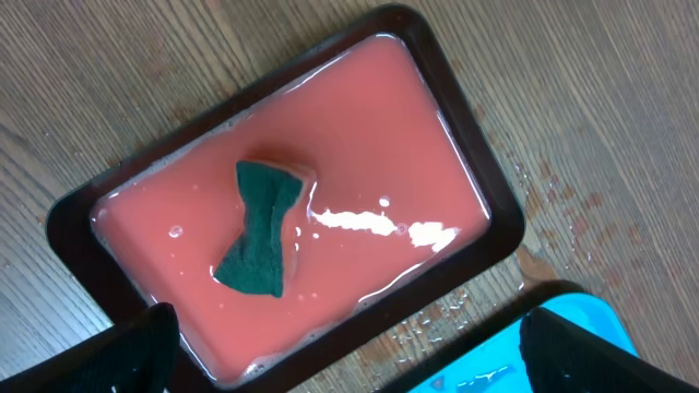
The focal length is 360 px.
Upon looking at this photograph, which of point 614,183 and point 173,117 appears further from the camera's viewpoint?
point 614,183

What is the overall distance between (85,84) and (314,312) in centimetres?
23.0

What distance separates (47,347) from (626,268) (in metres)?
0.475

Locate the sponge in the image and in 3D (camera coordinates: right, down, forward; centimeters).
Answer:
(263, 228), at (-5.8, 2.1, 23.8)

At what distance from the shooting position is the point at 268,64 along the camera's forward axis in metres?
0.252

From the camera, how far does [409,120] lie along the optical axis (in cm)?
26.2

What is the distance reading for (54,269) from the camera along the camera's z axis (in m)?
0.256

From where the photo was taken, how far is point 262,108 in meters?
0.247

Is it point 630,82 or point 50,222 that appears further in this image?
point 630,82

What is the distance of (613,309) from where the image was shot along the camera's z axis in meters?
0.313

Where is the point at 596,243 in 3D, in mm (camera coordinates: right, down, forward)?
(212, 40, 302)

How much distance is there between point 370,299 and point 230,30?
224mm

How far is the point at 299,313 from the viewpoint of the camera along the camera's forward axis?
27.5 centimetres

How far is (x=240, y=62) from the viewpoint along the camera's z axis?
0.250 meters

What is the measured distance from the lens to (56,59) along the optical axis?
0.236m

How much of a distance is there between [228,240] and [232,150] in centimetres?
6.6

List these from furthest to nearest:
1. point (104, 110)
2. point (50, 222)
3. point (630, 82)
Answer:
point (630, 82), point (104, 110), point (50, 222)

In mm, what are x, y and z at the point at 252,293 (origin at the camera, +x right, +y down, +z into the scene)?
(-67, 65, 242)
